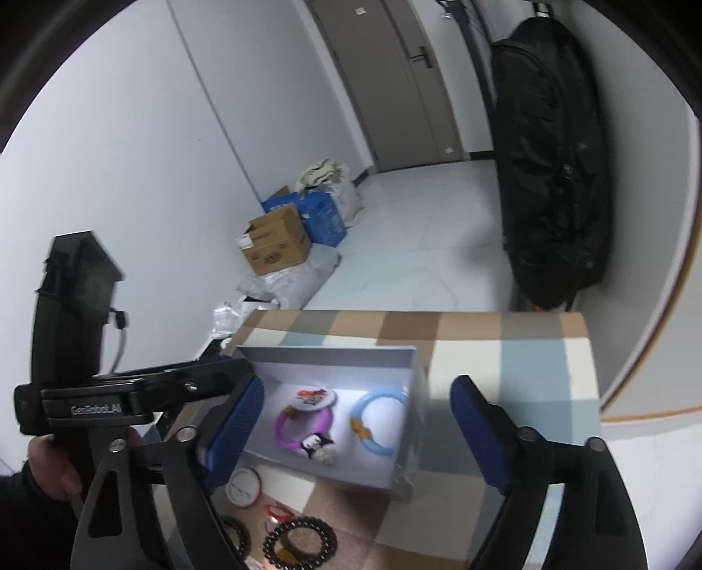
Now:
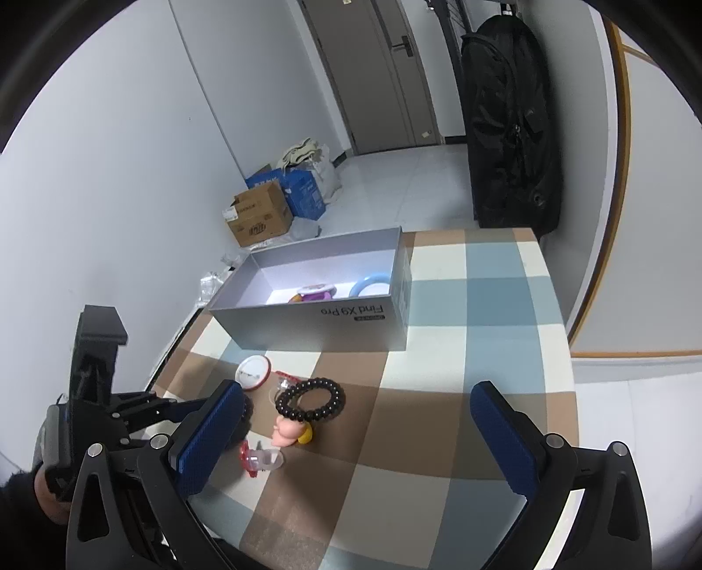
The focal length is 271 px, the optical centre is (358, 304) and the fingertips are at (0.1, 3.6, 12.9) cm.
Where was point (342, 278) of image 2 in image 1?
[347, 386]
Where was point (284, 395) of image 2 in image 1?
[272, 536]
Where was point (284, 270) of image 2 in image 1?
[282, 369]
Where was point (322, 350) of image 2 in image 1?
[317, 481]
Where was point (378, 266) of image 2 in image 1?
[388, 381]
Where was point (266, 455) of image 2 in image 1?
out of view
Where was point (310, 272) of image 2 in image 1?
[311, 376]
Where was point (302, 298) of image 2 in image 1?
[296, 412]
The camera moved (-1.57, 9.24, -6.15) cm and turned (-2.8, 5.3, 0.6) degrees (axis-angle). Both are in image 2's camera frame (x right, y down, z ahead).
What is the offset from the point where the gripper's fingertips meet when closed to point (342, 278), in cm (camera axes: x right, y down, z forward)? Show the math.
Same point in image 1: (347, 386)
Lens distortion: small
With the camera's turn undone = (347, 386) rotated by (2.8, -5.3, -0.6) degrees = (323, 373)
Disparity in y = 373 - 278 = 95 px
Pixels from centre = 373 - 304 = 69 px
Depth = (focal length × move down - pixels from centre × move ahead) / disparity = (271 × 9.24 - 69 × (-6.15)) / 95 = (2504.04 - (-424.35)) / 95 = 2928.39 / 95 = 30.8 cm
Right of the camera = (x - centre x) × depth / focal length = (342 - 358) × 30.8 / 271 = -1.8 cm
Down from the camera = (y - centre y) × depth / focal length = (278 - 304) × 30.8 / 271 = -3.0 cm
From the fingertips = (right, down, depth) - fingertips = (-1.8, -3.0, 30.8) - (0.1, 3.6, 12.9) = (-1.9, -6.6, 17.9) cm
Between the fingers? no
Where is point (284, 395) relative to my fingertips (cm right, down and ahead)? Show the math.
Same point in image 1: (272, 536)
Lens distortion: too large to triangulate
Depth ≈ 20.0 cm
Right of the camera ≈ -5.8 cm
Down from the camera ≈ 7.2 cm
From the fingertips = (right, down, depth) - fingertips = (-5.8, 7.2, 20.0) - (0.1, 3.6, 12.9) = (-5.9, 3.6, 7.1) cm
Between the fingers? no
